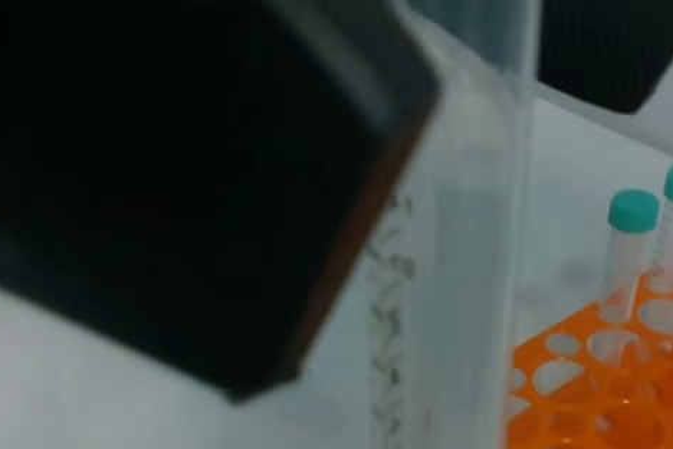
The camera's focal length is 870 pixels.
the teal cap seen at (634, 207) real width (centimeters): 2.1
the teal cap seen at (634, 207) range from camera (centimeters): 38.6
